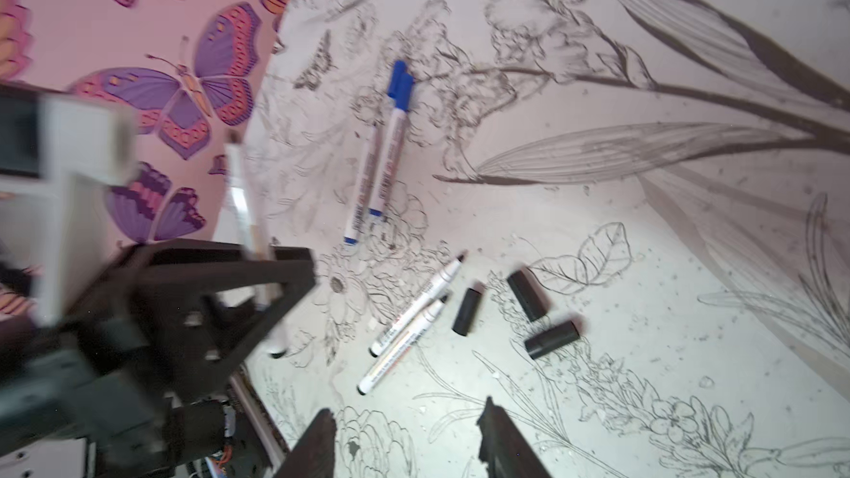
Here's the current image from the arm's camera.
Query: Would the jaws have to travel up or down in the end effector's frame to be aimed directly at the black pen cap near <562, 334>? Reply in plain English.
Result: To aim directly at the black pen cap near <562, 334>, the end effector must shift, in its own frame, down.
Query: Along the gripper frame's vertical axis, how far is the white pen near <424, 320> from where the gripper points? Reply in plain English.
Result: The gripper's vertical error to the white pen near <424, 320>, expressed in its own frame, is 9.4 centimetres down.
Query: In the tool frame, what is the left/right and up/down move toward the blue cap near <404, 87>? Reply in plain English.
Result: Move 0.2 centimetres to the right and 6.9 centimetres up to align with the blue cap near <404, 87>.
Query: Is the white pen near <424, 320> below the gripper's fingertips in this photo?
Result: No.
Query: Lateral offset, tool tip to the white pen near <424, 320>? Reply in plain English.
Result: About 1.7 centimetres to the right.
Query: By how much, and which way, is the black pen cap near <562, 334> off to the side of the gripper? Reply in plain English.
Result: It comes to 10.4 centimetres to the right.
